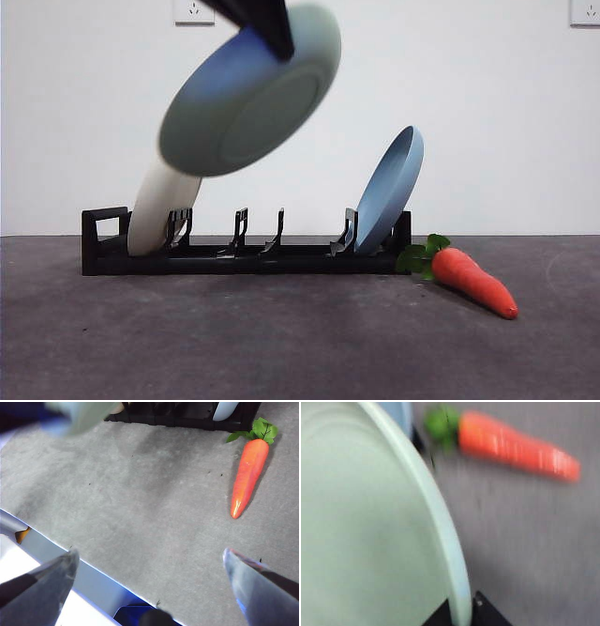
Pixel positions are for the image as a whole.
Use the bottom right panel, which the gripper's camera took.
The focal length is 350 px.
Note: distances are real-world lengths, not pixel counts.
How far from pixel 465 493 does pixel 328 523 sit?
23.6cm

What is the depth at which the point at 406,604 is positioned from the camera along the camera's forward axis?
146 millimetres

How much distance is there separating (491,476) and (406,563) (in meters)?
0.272

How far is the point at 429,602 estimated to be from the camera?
135 mm

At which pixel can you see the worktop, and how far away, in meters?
[599,564], 0.324 meters

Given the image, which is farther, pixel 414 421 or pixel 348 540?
pixel 414 421

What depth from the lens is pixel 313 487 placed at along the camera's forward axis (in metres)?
0.178

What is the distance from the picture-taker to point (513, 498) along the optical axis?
0.379m

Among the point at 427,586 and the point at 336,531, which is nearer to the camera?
the point at 427,586

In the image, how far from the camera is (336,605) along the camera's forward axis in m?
0.187

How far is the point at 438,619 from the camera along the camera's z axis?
0.342ft

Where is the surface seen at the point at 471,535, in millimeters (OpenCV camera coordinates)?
(23, 23, 371)

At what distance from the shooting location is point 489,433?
390mm

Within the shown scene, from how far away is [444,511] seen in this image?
0.103 meters

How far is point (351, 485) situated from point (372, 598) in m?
0.052

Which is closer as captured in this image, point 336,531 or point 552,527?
point 336,531

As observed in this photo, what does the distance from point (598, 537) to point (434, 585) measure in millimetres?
254

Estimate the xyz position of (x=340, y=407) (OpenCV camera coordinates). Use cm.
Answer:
(-4.4, -4.3, 14.6)
